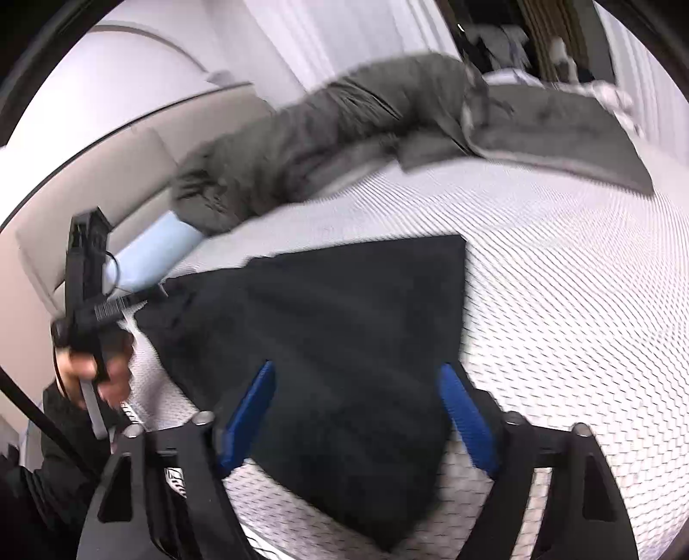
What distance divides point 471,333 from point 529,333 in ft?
0.16

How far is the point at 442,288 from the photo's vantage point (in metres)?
0.22

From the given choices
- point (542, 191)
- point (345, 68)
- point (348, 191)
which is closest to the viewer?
point (542, 191)

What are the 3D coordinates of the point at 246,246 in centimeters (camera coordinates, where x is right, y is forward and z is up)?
(-25.0, 59.1, 11.2)

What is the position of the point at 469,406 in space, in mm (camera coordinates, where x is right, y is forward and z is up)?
(39, 78, -38)

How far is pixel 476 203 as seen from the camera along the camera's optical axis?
1.150 feet

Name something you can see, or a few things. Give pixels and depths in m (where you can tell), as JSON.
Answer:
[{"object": "padded headboard", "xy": [86, 194]}, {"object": "black pants", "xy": [345, 336]}, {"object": "white honeycomb bed cover", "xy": [560, 276], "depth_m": 0.205}, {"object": "light blue pillow", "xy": [151, 250], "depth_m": 0.693}, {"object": "dark grey-green duvet", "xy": [327, 129], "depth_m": 0.591}]

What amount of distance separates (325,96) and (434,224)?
52.2 cm

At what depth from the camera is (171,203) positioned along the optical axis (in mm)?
740

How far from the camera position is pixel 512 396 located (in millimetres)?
147

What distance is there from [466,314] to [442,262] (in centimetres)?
5.8

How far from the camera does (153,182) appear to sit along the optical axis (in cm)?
89.3

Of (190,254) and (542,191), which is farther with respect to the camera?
(190,254)

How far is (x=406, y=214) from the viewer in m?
0.41

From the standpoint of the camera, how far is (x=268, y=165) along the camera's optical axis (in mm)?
621

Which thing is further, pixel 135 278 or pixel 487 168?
pixel 135 278

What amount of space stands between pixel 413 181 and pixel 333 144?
0.836ft

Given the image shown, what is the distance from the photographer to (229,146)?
2.245ft
